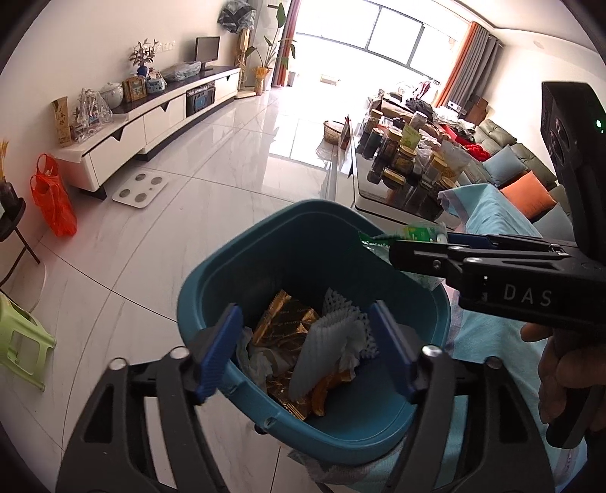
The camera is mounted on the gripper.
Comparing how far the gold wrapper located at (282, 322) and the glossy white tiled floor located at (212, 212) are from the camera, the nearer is the gold wrapper.
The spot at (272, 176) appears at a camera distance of 140.2 centimetres.
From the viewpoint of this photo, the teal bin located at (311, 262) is 27.6 centimetres away.
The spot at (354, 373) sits 25.8 centimetres from the camera.
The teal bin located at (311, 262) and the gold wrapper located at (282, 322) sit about 9.0 centimetres from each other.
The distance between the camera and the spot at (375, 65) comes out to 355.9 centimetres.
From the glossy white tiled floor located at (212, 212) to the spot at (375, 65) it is 471.1 centimetres.
